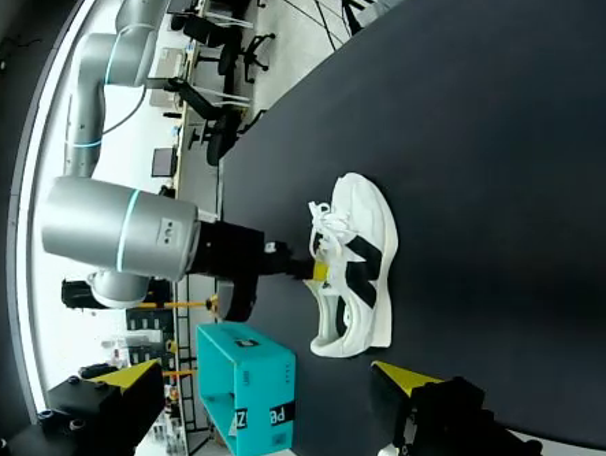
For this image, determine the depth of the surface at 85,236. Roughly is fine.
23 centimetres.
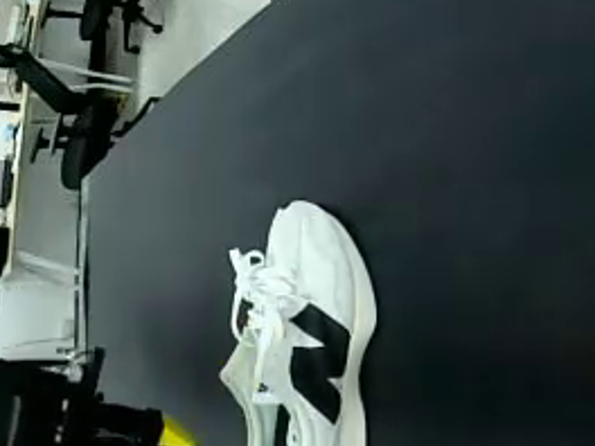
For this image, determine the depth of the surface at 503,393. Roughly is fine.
33 centimetres.
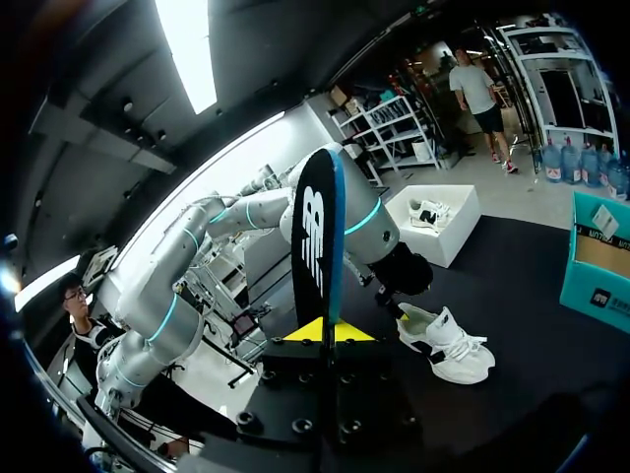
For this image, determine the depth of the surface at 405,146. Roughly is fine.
396 centimetres.
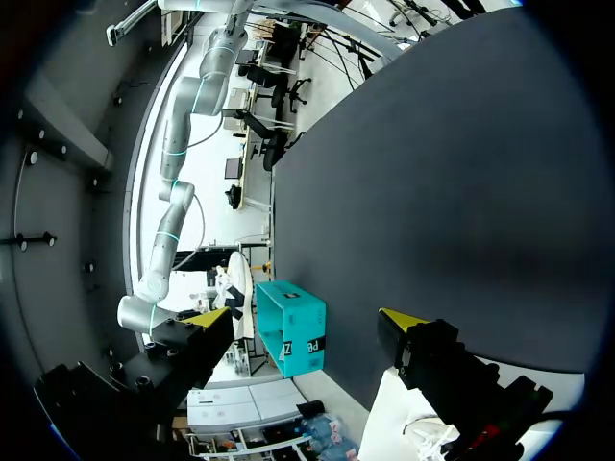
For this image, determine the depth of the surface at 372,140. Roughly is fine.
47 centimetres.
